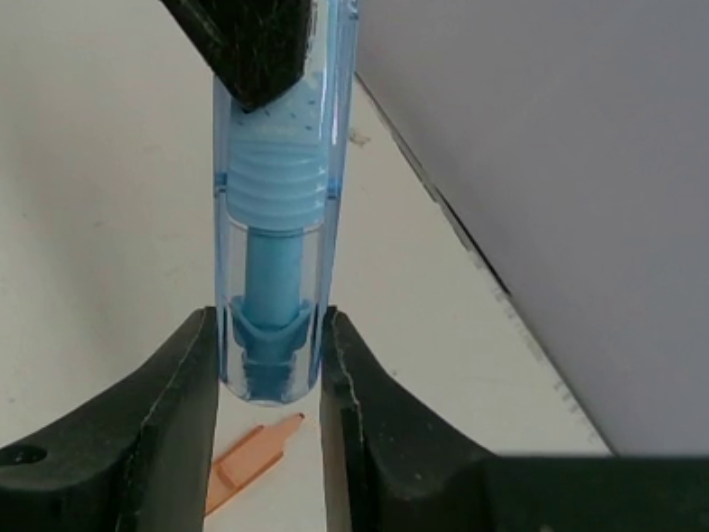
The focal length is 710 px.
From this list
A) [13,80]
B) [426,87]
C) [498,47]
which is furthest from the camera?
[426,87]

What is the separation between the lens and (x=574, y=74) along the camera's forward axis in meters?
0.65

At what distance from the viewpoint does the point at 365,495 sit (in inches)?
2.45

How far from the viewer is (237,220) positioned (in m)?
0.13

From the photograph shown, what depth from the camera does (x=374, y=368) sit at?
11.2 cm

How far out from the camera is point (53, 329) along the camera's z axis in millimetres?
445

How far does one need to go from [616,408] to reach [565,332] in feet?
0.27

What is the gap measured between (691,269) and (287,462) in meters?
0.38

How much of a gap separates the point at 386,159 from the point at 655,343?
12.07 inches

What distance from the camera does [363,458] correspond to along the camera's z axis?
0.254ft

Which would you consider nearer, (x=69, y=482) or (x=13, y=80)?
(x=69, y=482)

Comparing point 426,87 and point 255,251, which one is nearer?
point 255,251

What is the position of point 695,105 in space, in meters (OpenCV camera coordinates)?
(0.273, -0.130, 0.584)

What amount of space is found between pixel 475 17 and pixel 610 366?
0.36 metres

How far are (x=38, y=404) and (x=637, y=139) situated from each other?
518mm

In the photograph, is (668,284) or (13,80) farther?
(668,284)

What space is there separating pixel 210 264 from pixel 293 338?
41.3 cm

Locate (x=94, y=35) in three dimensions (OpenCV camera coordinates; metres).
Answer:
(-0.233, -0.207, 0.610)

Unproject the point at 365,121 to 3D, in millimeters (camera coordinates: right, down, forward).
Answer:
(10, -154, 752)

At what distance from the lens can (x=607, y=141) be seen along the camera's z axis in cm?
64.2

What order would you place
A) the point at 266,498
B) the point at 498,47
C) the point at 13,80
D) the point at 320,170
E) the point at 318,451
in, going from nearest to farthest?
the point at 320,170
the point at 266,498
the point at 318,451
the point at 13,80
the point at 498,47

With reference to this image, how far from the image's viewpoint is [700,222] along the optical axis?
0.60 meters

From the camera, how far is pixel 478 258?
73.7cm
